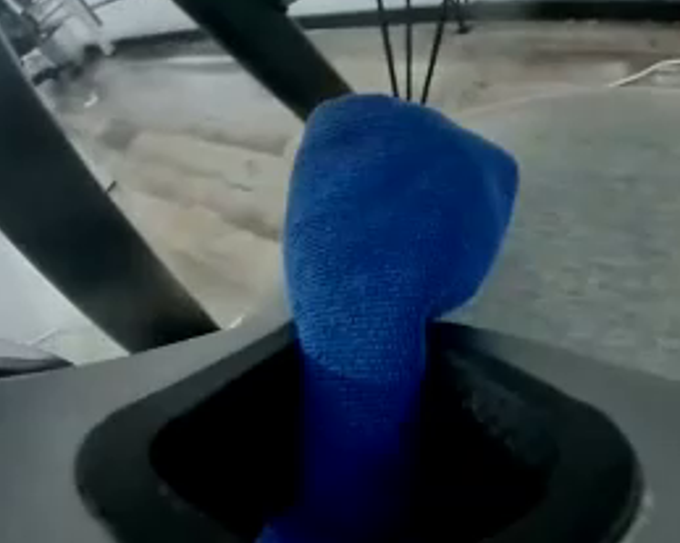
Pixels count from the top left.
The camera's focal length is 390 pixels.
Would you say the surface at 182,263 or the surface at 353,491 is farther from the camera? Answer in JSON. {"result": "surface at 182,263"}
How far away does the cloth at 389,221 sit from the point where this was shot (millimeters)? Answer in JSON. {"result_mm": 96}
Estimate the distance between the camera and the surface at 116,208. Use millimeters. Answer in JSON. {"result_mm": 141}
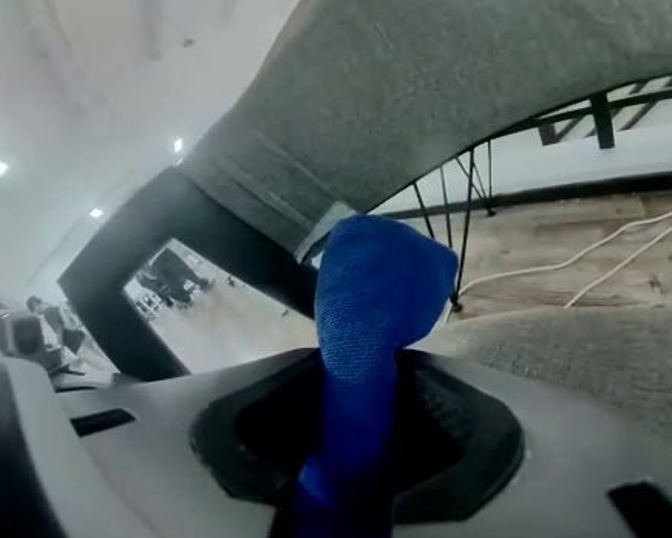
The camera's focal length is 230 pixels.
Would you say the surface at 271,158 or the cloth at 368,303 is farther from the camera? Answer in JSON. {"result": "surface at 271,158"}
How far away does the surface at 529,235 sit from the point where this was shot (millimeters)? Answer in JSON. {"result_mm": 596}
Estimate the distance between the camera and the surface at 295,37. Use millimeters. Answer in JSON. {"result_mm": 110}
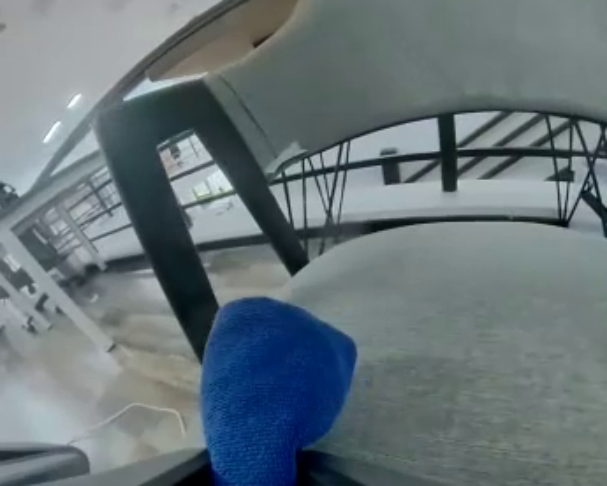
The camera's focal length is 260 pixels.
Would you say the cloth at 266,397 or the surface at 34,398 is farther from the camera? Answer in JSON. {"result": "surface at 34,398"}
How far away does the surface at 182,236 sit from the point where this was shot (millimeters)? Answer in JSON. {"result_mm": 178}
Estimate the distance between the camera and the surface at 111,280. Use millimeters. Answer in JSON. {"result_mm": 1644}
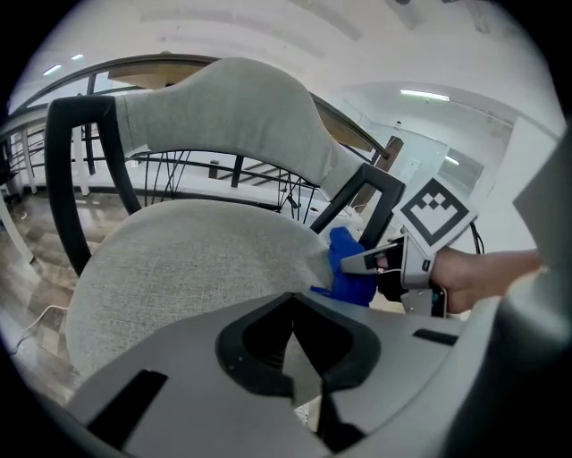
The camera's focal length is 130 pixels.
Would you say the surface at 290,171 or the cloth at 354,289 is farther from the camera? Answer in JSON. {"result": "surface at 290,171"}
How far away does the surface at 316,222 sit from the point where this was shot (millimeters)? Answer in JSON. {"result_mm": 367}
Estimate the distance between the camera and the surface at 192,139. Use millimeters. Answer in JSON. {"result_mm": 235}
